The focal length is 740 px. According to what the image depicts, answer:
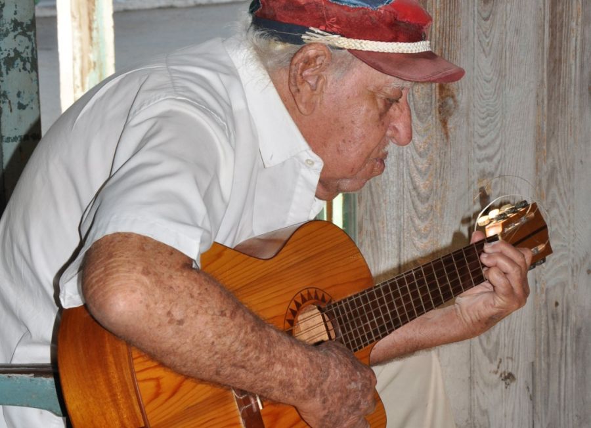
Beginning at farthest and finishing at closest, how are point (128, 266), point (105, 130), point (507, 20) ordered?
point (507, 20) → point (105, 130) → point (128, 266)

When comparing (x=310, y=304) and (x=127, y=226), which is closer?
(x=127, y=226)

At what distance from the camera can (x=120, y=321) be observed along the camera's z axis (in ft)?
3.45

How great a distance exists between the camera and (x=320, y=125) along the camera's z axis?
163cm

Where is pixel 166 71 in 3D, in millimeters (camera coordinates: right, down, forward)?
(-240, -265, 1377)

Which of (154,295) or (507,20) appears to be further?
(507,20)

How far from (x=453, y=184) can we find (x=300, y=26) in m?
0.95

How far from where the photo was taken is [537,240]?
6.36ft

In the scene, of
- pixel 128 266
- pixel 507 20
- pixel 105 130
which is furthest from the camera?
pixel 507 20

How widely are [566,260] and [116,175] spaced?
1.65 metres

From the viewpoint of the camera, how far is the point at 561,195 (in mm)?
2295

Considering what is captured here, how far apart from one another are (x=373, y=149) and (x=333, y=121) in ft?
0.42

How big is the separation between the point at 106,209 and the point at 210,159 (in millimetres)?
205

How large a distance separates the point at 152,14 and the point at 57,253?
626 cm

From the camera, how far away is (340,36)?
150cm

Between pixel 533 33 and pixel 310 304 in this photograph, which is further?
pixel 533 33

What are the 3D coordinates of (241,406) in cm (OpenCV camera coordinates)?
(-10, 35, 135)

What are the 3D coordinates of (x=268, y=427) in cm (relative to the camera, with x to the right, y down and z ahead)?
(-5, 40, 141)

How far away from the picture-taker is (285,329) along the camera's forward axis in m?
1.50

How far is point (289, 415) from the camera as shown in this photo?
1.44 meters

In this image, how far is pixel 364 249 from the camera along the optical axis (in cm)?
237

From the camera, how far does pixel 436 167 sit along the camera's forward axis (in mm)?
2285

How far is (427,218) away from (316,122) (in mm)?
812
